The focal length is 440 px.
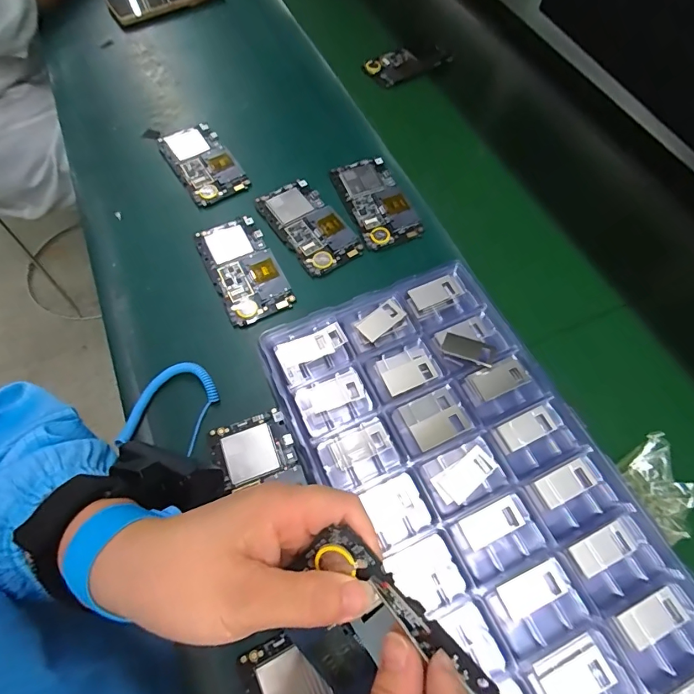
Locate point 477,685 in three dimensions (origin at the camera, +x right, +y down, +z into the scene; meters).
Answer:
(0.055, 0.143, 0.185)

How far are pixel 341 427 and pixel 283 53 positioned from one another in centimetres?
55.9

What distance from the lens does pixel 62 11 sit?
669mm

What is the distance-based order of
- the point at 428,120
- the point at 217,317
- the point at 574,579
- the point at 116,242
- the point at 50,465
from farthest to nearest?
1. the point at 428,120
2. the point at 116,242
3. the point at 217,317
4. the point at 574,579
5. the point at 50,465

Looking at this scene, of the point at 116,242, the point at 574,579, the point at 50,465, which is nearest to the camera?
the point at 50,465

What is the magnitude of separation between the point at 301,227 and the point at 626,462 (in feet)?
1.227

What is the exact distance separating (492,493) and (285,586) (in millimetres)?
192

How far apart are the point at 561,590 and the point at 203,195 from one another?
19.65 inches

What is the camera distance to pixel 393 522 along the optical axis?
316 mm

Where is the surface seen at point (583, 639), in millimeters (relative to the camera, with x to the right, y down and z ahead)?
(154, 190, 286)

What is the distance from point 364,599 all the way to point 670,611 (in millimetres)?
235

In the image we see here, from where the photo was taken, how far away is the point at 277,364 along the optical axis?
0.364 metres

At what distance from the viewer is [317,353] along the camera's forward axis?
372 millimetres

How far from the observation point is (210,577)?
0.600 feet

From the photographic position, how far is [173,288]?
43.9 cm

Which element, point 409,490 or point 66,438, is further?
point 409,490

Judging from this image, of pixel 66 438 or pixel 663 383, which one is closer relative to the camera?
pixel 66 438

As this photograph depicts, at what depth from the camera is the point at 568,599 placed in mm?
294

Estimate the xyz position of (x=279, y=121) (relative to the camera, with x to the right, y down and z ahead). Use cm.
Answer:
(-9.3, -30.9, 60.3)

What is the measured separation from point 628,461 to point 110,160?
0.627 m

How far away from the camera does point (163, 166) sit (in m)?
0.519

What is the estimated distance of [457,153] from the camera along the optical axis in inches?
22.48

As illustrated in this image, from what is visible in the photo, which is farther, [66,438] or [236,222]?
[236,222]
